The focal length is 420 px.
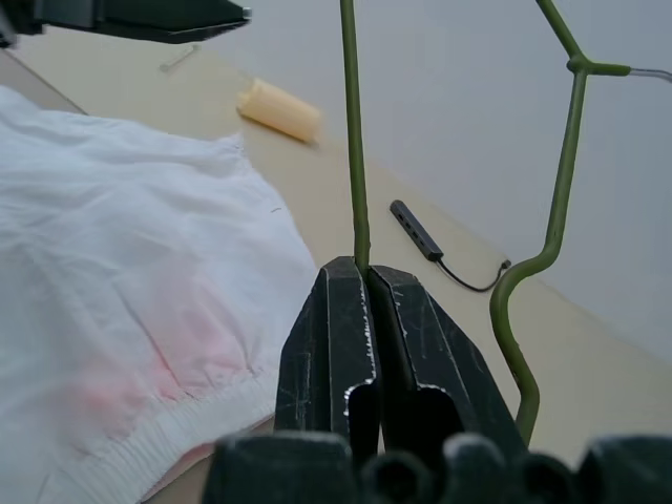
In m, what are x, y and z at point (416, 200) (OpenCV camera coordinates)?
(0.137, -0.081, 0.668)

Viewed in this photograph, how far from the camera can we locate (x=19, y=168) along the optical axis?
0.325 metres

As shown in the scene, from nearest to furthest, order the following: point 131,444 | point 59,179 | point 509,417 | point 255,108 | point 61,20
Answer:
point 509,417
point 61,20
point 131,444
point 59,179
point 255,108

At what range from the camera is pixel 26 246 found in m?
0.271

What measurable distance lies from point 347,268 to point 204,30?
0.456 feet

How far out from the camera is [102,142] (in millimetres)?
395

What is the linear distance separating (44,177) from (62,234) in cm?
7.0

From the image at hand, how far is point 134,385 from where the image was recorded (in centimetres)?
23.5

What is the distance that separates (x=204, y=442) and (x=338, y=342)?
0.677ft

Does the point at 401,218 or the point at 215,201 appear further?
the point at 401,218

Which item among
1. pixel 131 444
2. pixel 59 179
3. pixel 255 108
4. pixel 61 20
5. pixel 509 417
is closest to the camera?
pixel 509 417

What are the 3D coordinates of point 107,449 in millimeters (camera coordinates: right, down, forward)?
(-112, 100, 206)

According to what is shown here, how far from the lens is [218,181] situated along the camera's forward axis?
1.385ft

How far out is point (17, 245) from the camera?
0.268 metres

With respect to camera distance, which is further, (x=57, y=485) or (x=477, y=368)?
(x=57, y=485)

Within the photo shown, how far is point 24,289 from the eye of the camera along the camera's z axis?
0.247 m

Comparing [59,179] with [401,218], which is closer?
[59,179]

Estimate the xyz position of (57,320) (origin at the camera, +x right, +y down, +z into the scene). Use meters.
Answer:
(-0.161, 0.041, 0.241)

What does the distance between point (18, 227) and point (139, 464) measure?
0.184m

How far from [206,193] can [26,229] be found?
154 mm

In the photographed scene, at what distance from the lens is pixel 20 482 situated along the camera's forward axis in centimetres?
18.0

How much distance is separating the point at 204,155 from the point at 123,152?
7.8 centimetres

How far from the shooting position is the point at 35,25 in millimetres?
154
